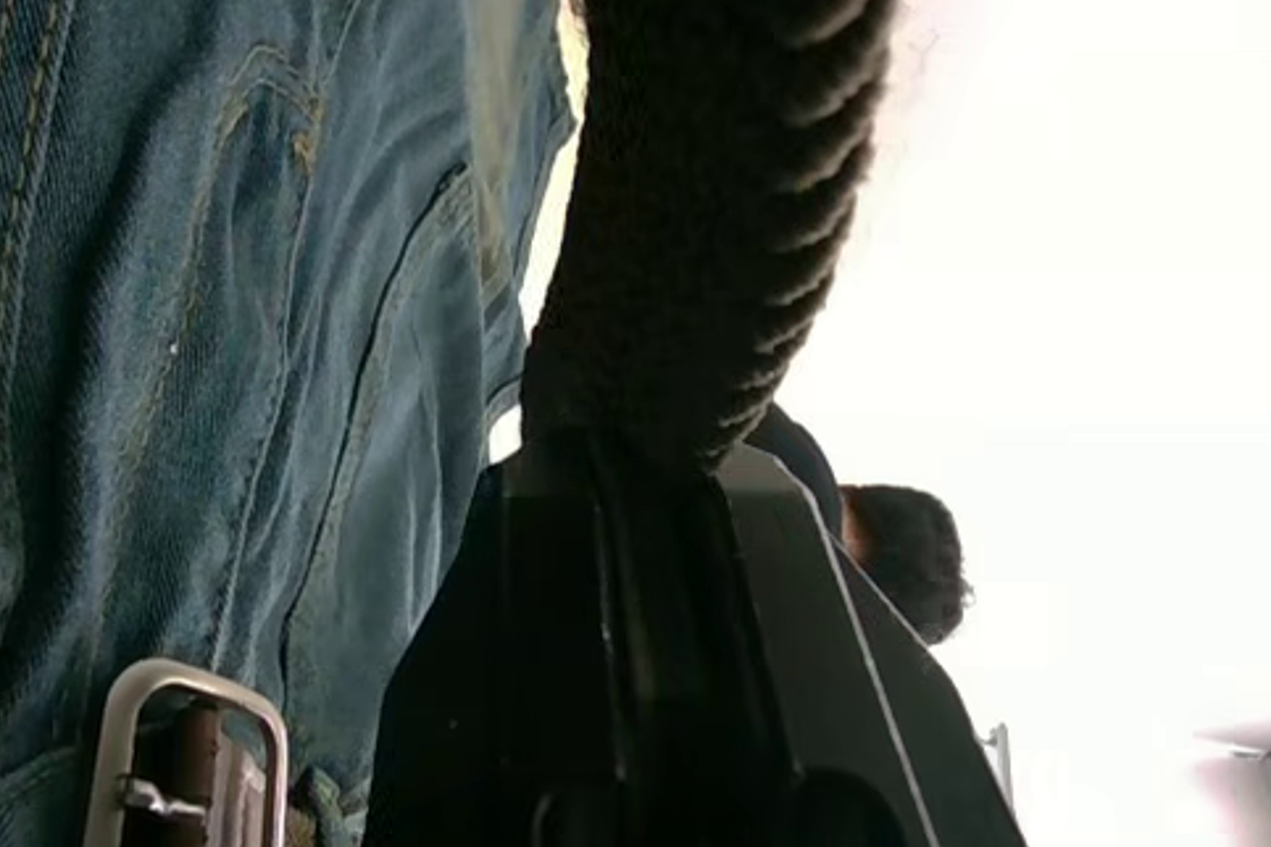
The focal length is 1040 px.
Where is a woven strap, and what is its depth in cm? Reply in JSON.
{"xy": [722, 169], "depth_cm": 6.3}
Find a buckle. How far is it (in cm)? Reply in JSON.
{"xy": [188, 811], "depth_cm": 15.0}
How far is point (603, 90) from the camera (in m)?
0.067
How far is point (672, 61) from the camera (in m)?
0.062
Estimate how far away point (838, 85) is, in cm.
6.0
